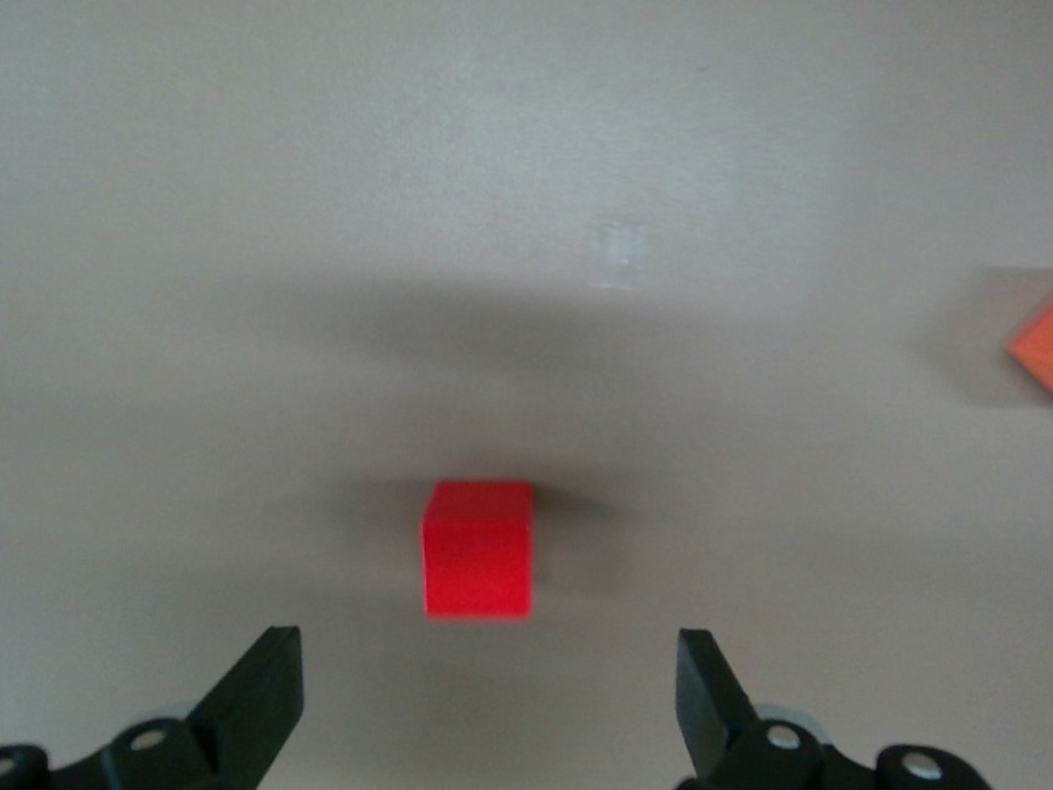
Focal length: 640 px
[request] For my lab report, what is the width of the red block, in inches? Leave out the unit.
[reply] 2.0
